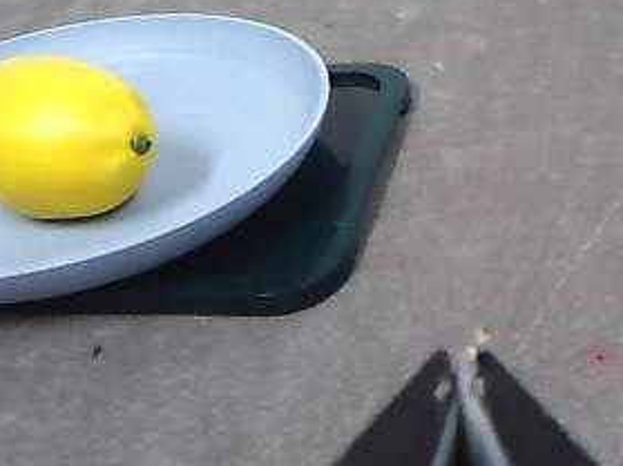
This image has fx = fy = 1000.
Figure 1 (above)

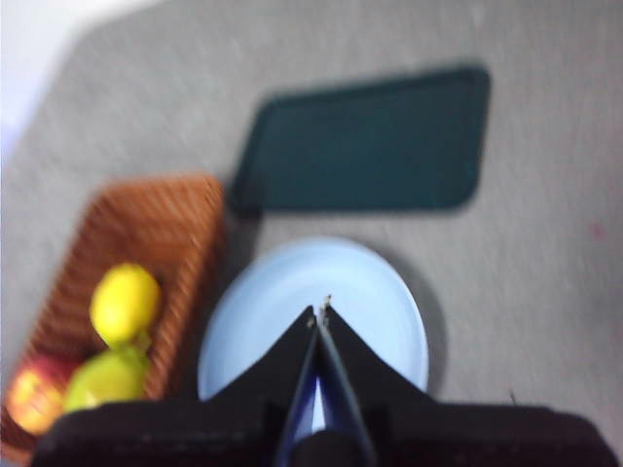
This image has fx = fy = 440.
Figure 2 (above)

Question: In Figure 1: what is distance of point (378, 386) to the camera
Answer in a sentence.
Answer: The camera is separated from point (378, 386) by 303 mm.

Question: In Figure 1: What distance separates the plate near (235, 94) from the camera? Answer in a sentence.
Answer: Seen from the camera, the plate near (235, 94) lies at a depth of 436 mm.

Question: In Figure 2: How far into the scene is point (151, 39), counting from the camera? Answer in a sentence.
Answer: Relative to the camera, point (151, 39) sits at a depth of 742 mm.

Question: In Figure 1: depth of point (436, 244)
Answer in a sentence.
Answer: In camera coordinates, point (436, 244) has a depth of 353 mm.

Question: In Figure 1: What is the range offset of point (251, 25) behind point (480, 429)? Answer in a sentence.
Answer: With point (480, 429) set to zero depth, point (251, 25) sits at 342 mm.

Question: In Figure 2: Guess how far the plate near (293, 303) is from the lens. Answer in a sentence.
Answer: From the lens, the plate near (293, 303) is about 402 mm away.

